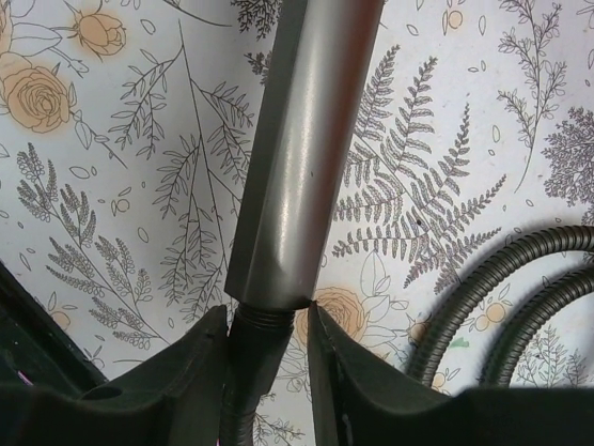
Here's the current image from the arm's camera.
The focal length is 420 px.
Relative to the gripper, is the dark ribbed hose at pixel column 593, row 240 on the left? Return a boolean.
false

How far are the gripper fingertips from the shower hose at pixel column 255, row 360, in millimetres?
17

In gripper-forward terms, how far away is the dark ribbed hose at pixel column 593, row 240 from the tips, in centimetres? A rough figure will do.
7

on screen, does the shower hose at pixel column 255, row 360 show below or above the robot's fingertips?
below

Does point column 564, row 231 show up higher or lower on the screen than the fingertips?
higher

